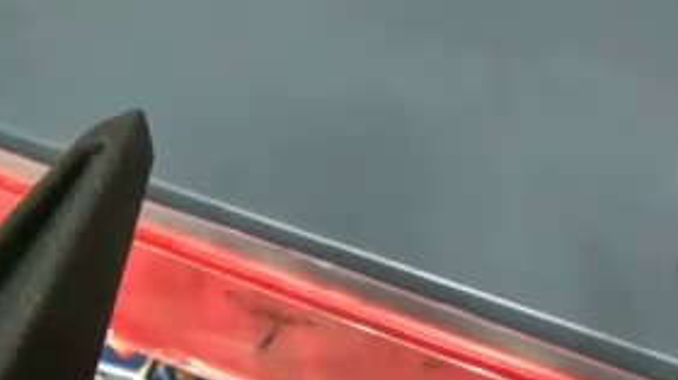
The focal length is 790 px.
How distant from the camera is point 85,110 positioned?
0.732 ft

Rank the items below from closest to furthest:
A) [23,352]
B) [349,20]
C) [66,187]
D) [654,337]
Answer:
[23,352] < [66,187] < [654,337] < [349,20]

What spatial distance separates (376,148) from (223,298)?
0.179 feet

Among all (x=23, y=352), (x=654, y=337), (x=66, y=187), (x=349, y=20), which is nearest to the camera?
(x=23, y=352)

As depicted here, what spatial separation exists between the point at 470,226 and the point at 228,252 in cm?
5.9

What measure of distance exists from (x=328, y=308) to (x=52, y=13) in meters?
0.13

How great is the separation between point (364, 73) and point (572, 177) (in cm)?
6.6

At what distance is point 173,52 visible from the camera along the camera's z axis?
236 millimetres

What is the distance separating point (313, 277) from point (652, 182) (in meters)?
0.09

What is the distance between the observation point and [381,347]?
0.18m

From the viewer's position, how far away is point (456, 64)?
0.743 ft

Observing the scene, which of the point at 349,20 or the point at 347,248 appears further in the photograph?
the point at 349,20

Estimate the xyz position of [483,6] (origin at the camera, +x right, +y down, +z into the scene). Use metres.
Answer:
(0.044, -0.056, 0.239)

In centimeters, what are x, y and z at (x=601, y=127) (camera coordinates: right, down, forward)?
(7.1, -1.7, 21.0)

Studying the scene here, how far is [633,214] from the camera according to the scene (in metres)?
0.19

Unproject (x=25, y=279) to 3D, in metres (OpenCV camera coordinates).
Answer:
(-0.034, 0.010, 0.091)

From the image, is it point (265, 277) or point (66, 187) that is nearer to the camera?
point (66, 187)

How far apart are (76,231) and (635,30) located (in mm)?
186

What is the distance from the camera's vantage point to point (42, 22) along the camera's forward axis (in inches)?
9.66

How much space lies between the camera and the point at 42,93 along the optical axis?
0.23 meters

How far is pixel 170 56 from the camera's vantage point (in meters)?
0.23

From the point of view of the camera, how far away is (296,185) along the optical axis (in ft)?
0.68
